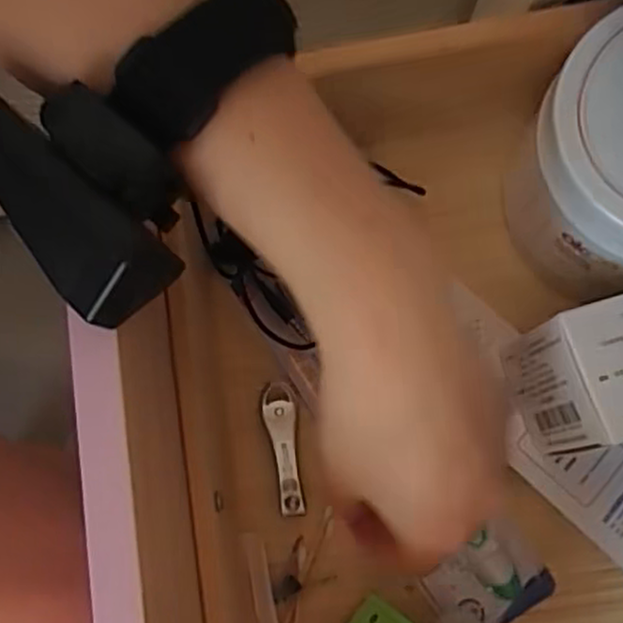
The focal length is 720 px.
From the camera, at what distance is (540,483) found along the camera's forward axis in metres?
0.324

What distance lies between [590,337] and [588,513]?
0.091 meters

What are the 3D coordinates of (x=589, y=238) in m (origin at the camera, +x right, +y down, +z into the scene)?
(0.108, -0.028, 0.290)

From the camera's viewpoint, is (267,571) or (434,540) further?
(267,571)

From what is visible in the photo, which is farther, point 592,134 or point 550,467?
point 550,467

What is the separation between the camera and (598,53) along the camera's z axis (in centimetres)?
28.5

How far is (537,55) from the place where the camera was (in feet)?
1.081

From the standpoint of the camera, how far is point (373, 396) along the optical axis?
0.218m

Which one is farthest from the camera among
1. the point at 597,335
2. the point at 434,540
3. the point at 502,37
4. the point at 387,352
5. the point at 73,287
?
the point at 502,37

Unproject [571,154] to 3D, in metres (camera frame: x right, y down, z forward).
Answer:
(0.098, -0.059, 0.282)

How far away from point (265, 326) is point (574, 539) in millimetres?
174

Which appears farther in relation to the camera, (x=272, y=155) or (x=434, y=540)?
(x=434, y=540)

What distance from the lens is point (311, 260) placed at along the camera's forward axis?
21.2 centimetres

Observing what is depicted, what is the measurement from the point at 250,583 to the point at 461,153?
0.792 feet

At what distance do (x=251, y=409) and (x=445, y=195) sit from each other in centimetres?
16.4

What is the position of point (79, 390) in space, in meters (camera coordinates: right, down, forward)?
(-0.067, 0.023, 0.203)

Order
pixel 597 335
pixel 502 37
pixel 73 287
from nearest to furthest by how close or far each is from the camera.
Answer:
pixel 73 287 < pixel 597 335 < pixel 502 37

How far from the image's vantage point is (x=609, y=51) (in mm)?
286

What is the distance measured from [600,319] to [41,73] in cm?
21.1

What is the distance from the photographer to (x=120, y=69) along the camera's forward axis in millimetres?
192

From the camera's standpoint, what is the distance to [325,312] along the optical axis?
0.700 feet

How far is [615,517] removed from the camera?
0.319 m

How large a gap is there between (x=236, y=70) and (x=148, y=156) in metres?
0.035
